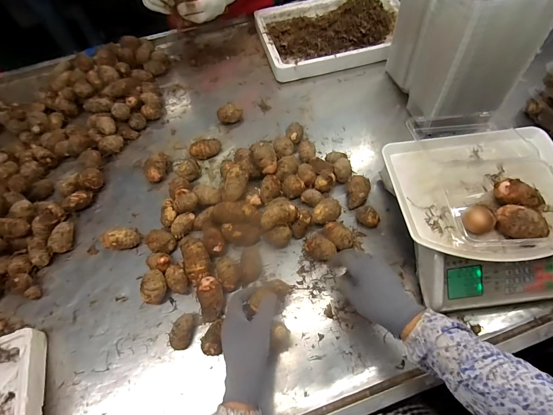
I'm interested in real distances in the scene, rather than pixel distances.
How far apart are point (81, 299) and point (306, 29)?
0.89m

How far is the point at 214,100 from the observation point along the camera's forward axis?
2.588 feet

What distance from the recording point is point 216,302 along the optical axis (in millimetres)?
495

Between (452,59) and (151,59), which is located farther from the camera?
(151,59)

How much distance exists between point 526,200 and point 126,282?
0.70 meters

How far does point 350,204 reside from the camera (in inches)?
23.57

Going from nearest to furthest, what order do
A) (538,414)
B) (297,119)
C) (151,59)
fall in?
1. (538,414)
2. (297,119)
3. (151,59)

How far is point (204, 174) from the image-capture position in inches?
26.46

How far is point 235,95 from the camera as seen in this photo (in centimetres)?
79.6

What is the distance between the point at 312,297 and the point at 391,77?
2.080 feet

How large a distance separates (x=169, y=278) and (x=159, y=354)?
0.419 feet

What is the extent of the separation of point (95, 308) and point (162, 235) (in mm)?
183

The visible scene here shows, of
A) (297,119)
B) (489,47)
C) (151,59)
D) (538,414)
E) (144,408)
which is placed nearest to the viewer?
(538,414)

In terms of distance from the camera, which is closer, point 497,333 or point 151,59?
point 497,333

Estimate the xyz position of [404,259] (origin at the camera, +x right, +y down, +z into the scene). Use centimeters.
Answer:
(24.6, 10.0, 55.0)

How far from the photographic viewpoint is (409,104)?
0.73 m

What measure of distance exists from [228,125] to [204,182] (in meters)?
0.18

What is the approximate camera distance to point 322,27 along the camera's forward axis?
2.756 feet

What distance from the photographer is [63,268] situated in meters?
0.59

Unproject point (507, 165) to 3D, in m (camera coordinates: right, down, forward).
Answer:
(0.403, -0.073, 0.498)

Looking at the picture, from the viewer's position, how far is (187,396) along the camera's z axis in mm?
462

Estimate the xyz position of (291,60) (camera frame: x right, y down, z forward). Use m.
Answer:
(0.045, -0.433, 0.844)

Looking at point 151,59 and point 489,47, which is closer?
point 489,47
